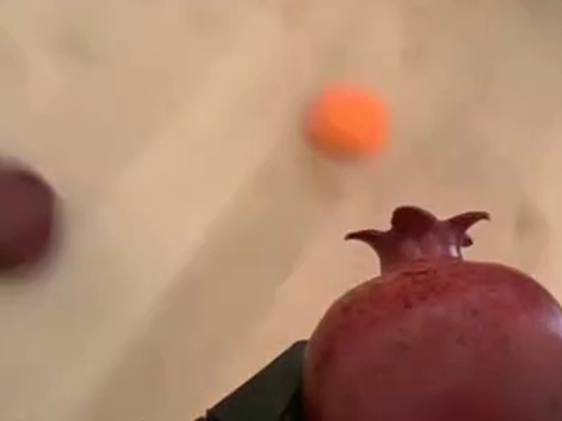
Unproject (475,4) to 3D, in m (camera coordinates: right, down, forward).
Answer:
(0.133, -0.141, 0.404)

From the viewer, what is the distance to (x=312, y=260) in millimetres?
332

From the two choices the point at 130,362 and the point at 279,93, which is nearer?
the point at 130,362

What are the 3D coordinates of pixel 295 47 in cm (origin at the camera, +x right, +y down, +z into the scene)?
(1.0, -9.2, 35.2)

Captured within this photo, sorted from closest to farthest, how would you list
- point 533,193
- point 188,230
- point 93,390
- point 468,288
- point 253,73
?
point 468,288 → point 93,390 → point 188,230 → point 253,73 → point 533,193

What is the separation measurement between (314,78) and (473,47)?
0.404 ft

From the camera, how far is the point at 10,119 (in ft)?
0.972

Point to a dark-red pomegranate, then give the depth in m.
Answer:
(451, 405), 0.071 m

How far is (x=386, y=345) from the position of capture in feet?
0.252

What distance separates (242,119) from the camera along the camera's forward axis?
33.3cm

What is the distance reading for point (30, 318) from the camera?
28.3 centimetres

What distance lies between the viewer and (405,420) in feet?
0.238

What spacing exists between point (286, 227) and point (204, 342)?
0.074 meters

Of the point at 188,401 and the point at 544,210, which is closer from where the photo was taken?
the point at 188,401

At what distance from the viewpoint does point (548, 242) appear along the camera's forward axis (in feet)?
1.281

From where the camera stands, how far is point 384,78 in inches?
14.52

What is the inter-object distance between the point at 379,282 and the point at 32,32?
0.887 feet

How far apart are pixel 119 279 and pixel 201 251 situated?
0.133 ft
